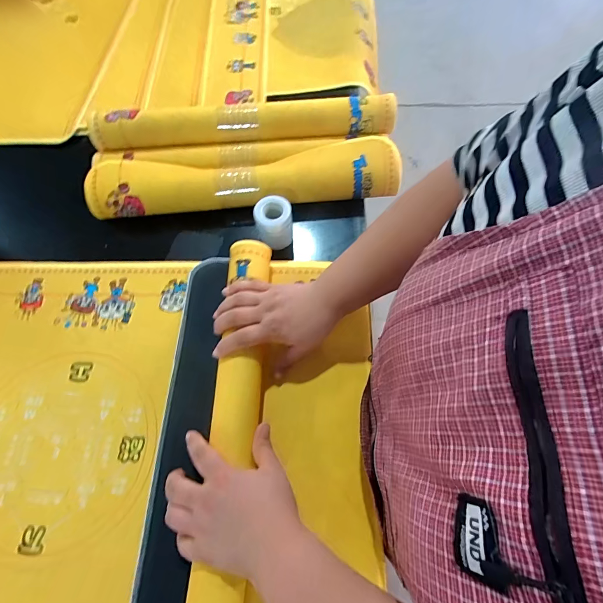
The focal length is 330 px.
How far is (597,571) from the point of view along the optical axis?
122 mm

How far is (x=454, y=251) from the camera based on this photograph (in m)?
0.237

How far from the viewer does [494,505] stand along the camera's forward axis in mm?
160

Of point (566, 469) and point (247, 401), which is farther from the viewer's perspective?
point (247, 401)

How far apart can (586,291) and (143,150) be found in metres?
0.629

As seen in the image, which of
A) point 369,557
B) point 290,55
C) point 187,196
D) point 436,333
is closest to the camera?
point 436,333

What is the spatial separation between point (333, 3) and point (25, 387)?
1.054m

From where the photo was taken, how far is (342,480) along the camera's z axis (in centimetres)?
40.2

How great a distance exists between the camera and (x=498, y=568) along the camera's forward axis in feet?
0.493

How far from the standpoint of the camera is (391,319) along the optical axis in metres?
0.277

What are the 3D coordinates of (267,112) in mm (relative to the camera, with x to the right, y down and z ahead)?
(-58, -321, 566)

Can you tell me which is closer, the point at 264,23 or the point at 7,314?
the point at 7,314

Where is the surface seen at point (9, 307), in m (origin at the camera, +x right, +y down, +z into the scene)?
(-0.442, 0.010, 0.502)

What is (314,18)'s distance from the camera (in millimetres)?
817

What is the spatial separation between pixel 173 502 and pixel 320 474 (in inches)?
6.73

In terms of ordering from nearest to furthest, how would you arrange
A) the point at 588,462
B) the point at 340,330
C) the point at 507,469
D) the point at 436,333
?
the point at 588,462 → the point at 507,469 → the point at 436,333 → the point at 340,330

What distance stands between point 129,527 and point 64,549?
0.254ft

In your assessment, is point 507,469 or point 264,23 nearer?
point 507,469

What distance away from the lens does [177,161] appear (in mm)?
560

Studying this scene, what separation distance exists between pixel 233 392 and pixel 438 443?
0.838 ft

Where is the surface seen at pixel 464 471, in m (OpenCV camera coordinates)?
(0.092, 0.096, 0.183)

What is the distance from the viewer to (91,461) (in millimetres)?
411

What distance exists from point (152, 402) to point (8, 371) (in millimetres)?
214
